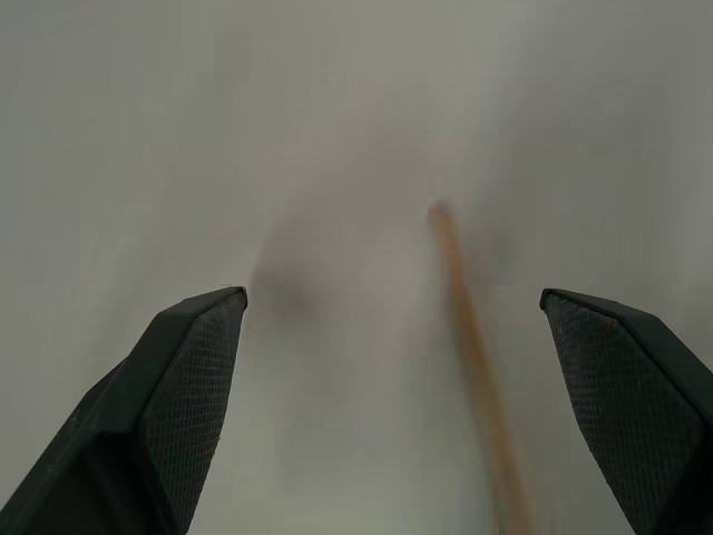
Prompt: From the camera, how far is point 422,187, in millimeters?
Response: 118 millimeters or so.

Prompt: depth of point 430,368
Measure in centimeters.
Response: Depth: 11 centimeters.

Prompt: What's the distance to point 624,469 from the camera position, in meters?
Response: It's 0.07 meters away.

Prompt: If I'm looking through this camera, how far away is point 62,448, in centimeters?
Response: Roughly 6 centimeters.

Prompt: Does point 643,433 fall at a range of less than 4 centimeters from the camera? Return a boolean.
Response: false

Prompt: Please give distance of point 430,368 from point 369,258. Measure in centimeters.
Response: Around 3 centimeters.

